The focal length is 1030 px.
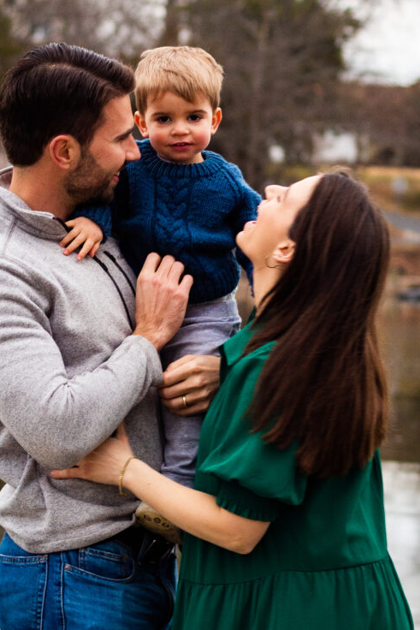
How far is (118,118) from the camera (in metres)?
1.96

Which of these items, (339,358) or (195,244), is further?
(195,244)

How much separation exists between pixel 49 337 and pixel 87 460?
240 mm

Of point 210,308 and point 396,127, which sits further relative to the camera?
point 396,127

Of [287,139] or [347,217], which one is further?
[287,139]

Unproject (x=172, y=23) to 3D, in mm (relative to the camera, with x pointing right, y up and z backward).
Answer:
(-854, 6594, -23091)

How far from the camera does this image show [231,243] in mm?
2318

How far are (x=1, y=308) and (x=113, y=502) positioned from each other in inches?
17.2

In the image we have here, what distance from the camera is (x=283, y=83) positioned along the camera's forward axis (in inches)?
967

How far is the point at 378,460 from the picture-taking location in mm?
2031

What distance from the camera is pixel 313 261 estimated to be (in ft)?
5.86

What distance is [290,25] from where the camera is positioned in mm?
25789

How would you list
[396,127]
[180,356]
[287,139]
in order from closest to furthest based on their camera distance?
[180,356] → [287,139] → [396,127]

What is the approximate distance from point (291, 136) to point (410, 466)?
17.8m

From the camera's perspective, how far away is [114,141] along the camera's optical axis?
1.97 metres

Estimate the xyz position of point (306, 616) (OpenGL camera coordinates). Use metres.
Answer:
(0.17, -0.52, -1.79)

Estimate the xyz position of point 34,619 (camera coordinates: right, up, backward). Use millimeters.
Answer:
(-320, -555, -1905)

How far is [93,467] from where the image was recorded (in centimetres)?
186

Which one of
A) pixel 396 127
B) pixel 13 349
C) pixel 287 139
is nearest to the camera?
pixel 13 349

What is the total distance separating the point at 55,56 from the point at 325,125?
2585 centimetres

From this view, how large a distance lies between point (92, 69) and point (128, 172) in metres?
0.47

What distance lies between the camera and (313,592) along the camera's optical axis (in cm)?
180

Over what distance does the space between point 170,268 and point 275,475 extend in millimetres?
548
